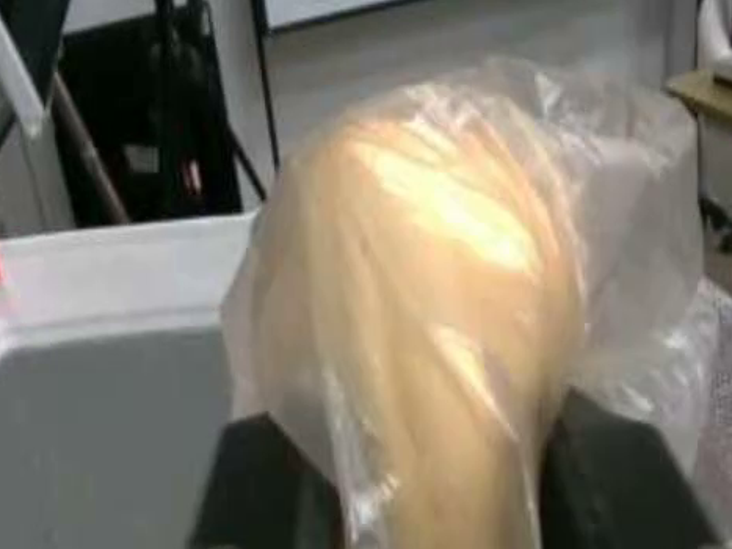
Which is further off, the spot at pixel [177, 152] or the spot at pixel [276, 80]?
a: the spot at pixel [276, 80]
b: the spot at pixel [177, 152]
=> a
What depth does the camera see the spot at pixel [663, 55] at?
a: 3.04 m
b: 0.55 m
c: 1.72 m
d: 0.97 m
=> a
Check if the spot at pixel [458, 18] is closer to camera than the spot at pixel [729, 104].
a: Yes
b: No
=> b
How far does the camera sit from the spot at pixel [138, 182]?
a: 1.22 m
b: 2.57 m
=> b
